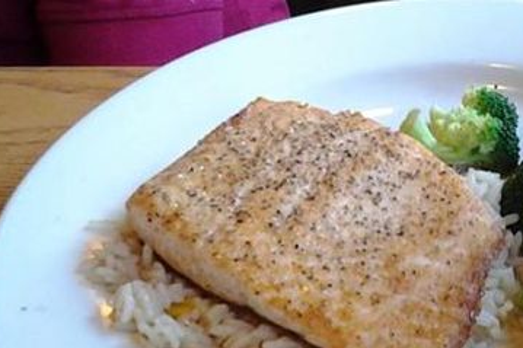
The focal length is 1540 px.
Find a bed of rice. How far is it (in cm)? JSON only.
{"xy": [252, 337], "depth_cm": 46.8}
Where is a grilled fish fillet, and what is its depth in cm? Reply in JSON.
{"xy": [328, 236], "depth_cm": 47.7}
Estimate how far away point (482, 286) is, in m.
0.480
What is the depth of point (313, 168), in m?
0.500
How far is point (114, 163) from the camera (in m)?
0.518
